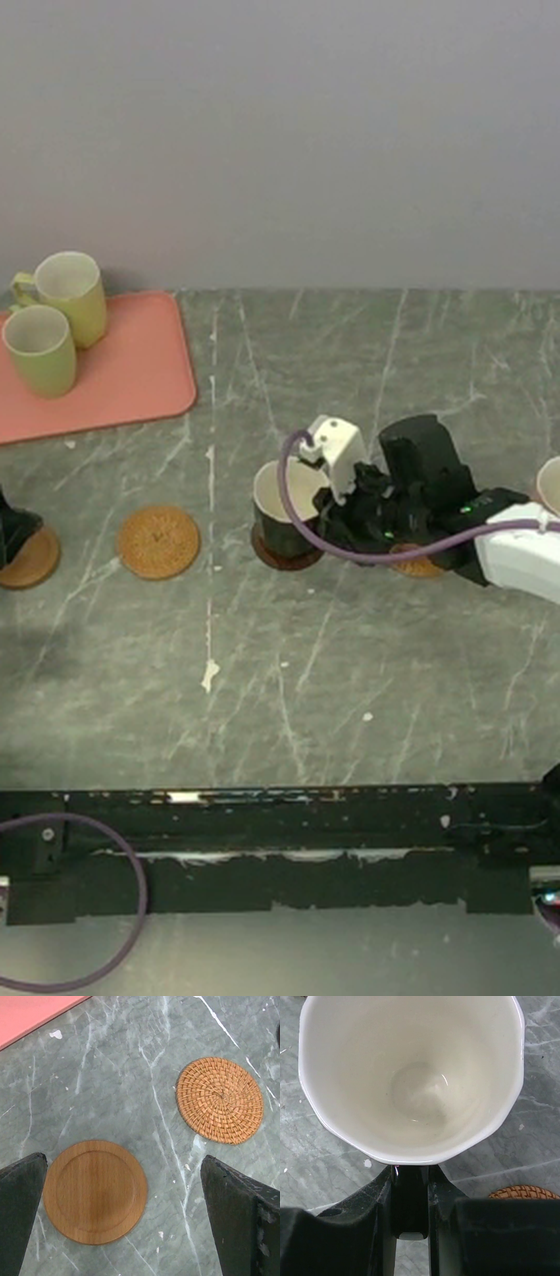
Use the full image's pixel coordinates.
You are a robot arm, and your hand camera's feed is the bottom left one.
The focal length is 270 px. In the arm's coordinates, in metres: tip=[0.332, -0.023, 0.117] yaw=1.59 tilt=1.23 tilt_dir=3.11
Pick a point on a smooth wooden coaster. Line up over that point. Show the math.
Smooth wooden coaster: at (94, 1191)
Where the gripper would land: (109, 1182)
Offset right in the picture: about -0.013 m
Offset up in the picture: about -0.009 m
Picture right, in the arm's axes = (cos(yaw), sin(yaw)) = (cos(1.59), sin(1.59)) = (-0.019, 1.000)
Picture up, in the arm's axes = (-sin(yaw), cos(yaw)) = (-1.000, -0.019)
Move = offset right * picture right + offset up * picture up = -0.013 * (-0.019, 1.000) + (-0.009) * (-1.000, -0.019) = (0.009, -0.013) m
New position = tip + move = (0.332, -0.023) + (0.009, -0.013) = (0.341, -0.036) m
Distance to move = sqrt(0.009^2 + (-0.013)^2) = 0.016 m
Lined up before moving (within 0.02 m)? 0.016 < 0.02, so yes
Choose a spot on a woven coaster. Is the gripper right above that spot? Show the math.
Woven coaster: at (220, 1099)
Where the gripper would land: (109, 1182)
Offset right in the picture: about 0.113 m
Offset up in the picture: about 0.090 m
Picture right, in the arm's axes = (cos(yaw), sin(yaw)) = (cos(1.59), sin(1.59)) = (-0.019, 1.000)
Picture up, in the arm's axes = (-sin(yaw), cos(yaw)) = (-1.000, -0.019)
Move = offset right * picture right + offset up * picture up = 0.113 * (-0.019, 1.000) + 0.090 * (-1.000, -0.019) = (-0.092, 0.111) m
New position = tip + move = (0.332, -0.023) + (-0.092, 0.111) = (0.240, 0.088) m
Distance to move = sqrt((-0.092)^2 + 0.111^2) = 0.144 m
Lined up (within 0.02 m)? 0.144 >= 0.02, so no
